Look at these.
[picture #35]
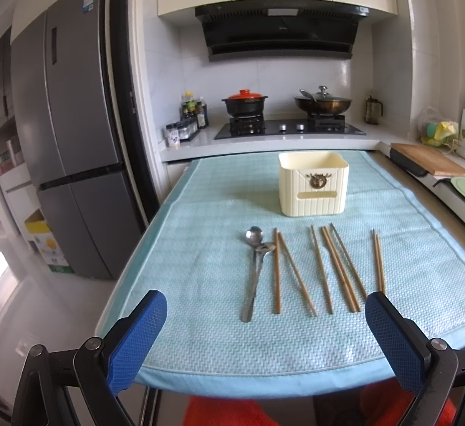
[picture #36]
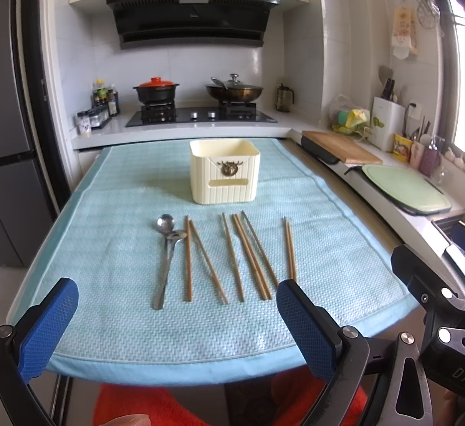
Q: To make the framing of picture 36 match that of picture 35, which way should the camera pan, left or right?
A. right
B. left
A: B. left
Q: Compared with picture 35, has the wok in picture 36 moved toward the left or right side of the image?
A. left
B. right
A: A. left
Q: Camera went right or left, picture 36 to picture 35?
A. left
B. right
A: A. left
